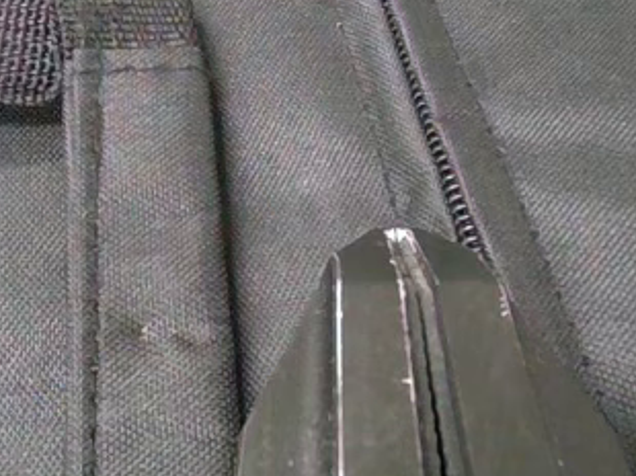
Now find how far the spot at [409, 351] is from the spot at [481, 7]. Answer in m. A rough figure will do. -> Around 0.07 m, point to point.
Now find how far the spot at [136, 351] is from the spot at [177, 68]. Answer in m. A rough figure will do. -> Around 0.04 m, point to point.
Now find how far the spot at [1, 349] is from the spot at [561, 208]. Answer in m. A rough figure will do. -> Around 0.07 m, point to point.
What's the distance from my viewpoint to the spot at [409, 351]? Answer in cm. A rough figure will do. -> Approximately 7 cm.
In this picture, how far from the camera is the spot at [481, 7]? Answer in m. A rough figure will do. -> Its depth is about 0.12 m.
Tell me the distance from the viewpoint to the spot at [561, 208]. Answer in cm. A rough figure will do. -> I'd estimate 10 cm.
